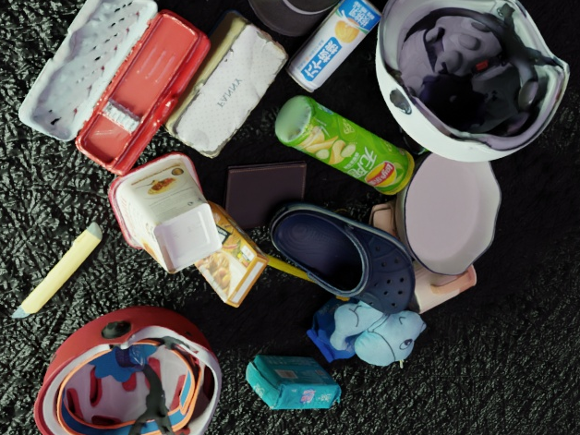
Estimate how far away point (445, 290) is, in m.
1.32
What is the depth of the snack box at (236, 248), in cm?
110.5
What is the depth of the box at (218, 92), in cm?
104.8
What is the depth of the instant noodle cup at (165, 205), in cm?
106.1
